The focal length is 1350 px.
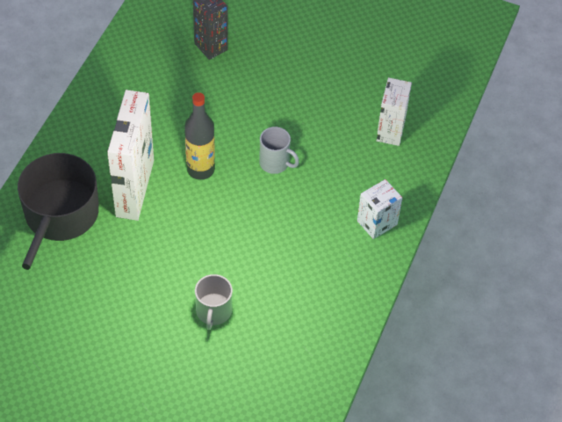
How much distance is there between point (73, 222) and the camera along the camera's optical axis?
11.199 ft

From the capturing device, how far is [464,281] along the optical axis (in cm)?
422.9

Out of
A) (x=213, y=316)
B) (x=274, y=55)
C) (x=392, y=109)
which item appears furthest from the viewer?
(x=274, y=55)

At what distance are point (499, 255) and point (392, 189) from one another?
96.7 cm

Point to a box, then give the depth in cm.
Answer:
(379, 208), 340.0 cm

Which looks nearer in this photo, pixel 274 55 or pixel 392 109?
pixel 392 109

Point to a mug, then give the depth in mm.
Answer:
(276,150), 3524 mm

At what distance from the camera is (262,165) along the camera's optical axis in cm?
360.5

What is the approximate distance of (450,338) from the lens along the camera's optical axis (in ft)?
13.49

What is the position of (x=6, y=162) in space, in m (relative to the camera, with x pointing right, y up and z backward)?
(-0.905, 0.161, -4.438)

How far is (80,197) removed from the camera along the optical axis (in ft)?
11.62

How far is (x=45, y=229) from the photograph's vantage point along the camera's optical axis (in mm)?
3346

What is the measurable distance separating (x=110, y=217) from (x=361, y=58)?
87.9 centimetres

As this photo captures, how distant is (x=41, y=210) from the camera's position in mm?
3513

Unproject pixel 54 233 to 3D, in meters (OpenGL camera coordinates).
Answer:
(-0.577, -0.057, -3.436)

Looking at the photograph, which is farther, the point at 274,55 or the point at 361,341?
the point at 274,55

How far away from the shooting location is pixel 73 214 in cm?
338.2

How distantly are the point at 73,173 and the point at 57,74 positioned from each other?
119.6cm

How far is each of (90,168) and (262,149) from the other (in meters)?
0.45
